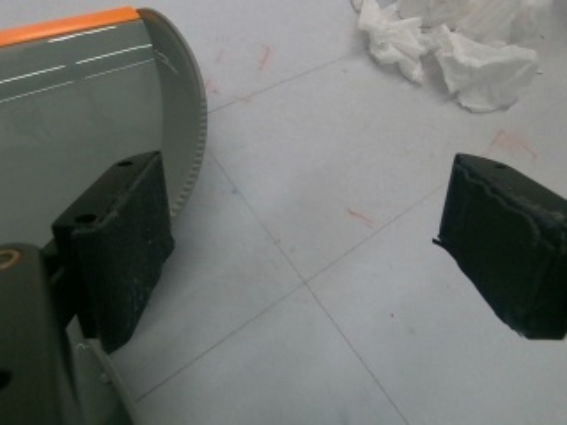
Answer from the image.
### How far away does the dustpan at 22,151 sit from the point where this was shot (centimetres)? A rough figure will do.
15 centimeters

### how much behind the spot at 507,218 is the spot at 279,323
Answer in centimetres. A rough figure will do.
6 centimeters

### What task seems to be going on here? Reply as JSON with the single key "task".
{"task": "probably cleaning up crumpled white paper with a dustpan"}

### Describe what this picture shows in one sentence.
A gripper with two black fingers is held over a pale surface marked with thin lines, with a grey, orange-edged dustpan-like object on the left and crumpled white paper at the top right.

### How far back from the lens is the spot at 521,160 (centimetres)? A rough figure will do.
20 centimeters

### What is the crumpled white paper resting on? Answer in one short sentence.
The crumpled white paper is on the pale, lined surface.

